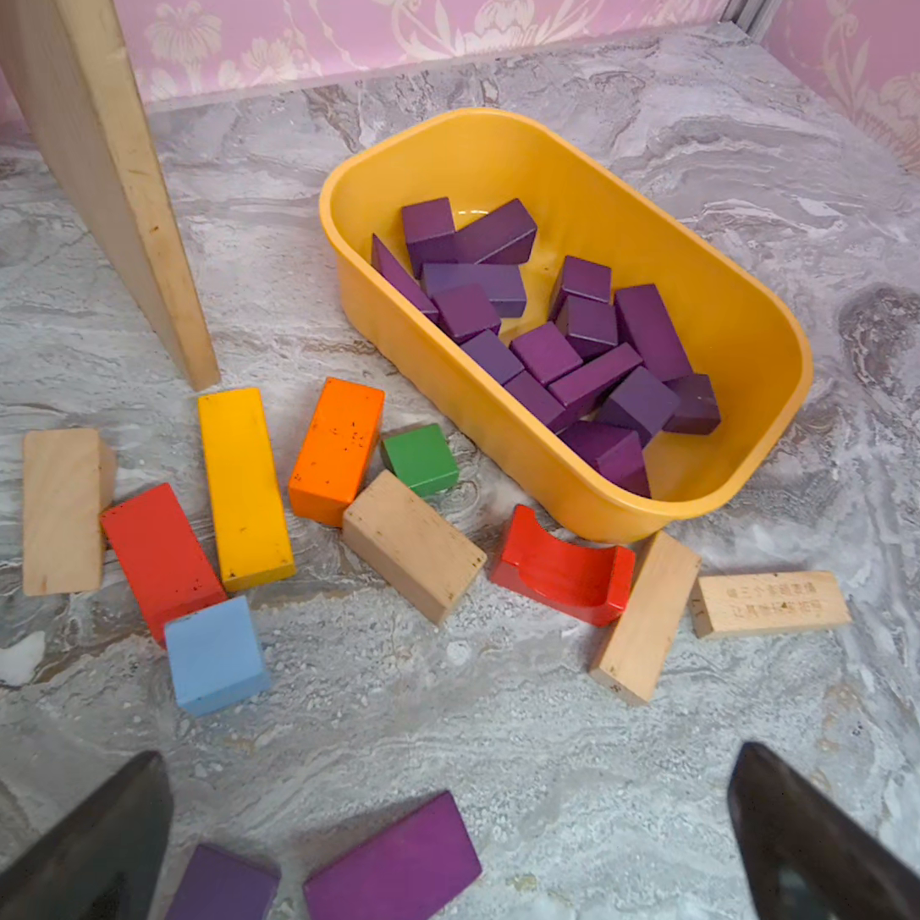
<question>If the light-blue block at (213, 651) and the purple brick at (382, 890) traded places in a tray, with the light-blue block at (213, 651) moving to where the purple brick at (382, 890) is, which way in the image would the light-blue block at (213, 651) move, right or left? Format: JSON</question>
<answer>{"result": "right"}</answer>
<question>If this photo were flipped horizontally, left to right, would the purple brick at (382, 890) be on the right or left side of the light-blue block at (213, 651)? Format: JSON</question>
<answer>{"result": "left"}</answer>
